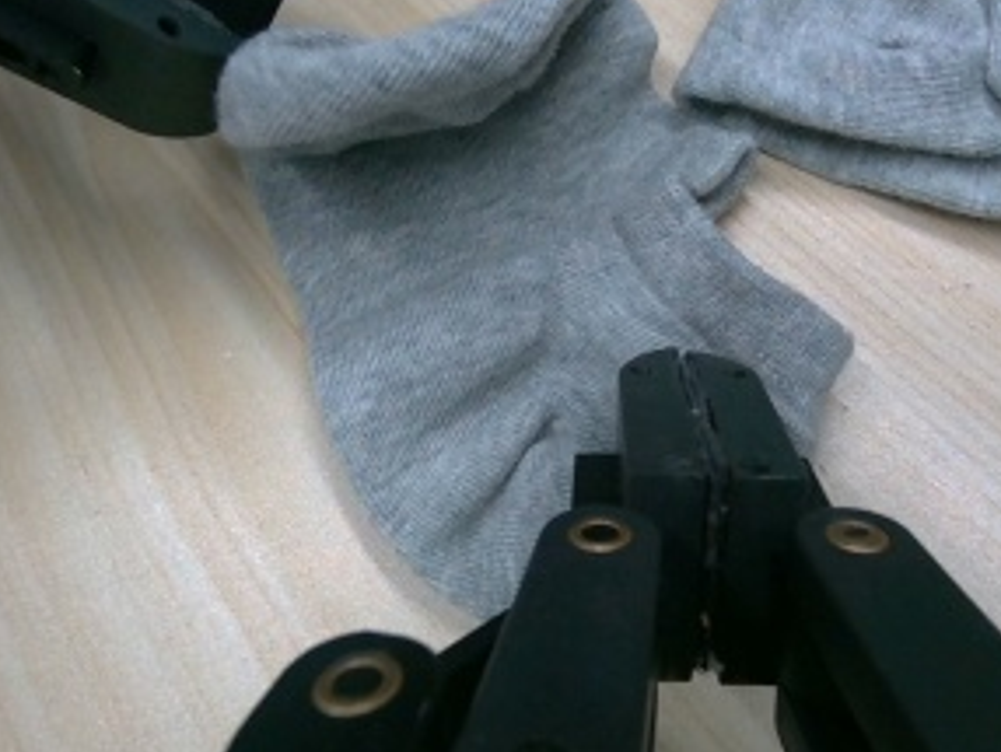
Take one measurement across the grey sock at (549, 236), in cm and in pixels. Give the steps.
Physical size ~ 8.0 cm
Edge pixels: (313, 357), (747, 136)
Size in pixels = sqrt((747 - 313)**2 + (357 - 136)**2) = 487 px
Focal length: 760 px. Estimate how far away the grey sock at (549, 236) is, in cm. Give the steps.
Depth = focal length * physical size / size in pixels = 760 * 8.0 / 487 = 12.5 cm
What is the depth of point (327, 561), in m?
0.113
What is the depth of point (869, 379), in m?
0.120
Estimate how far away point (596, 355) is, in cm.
10.3
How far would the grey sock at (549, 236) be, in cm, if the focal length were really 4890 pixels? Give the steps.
Depth = focal length * physical size / size in pixels = 4890 * 8.0 / 487 = 80.3 cm
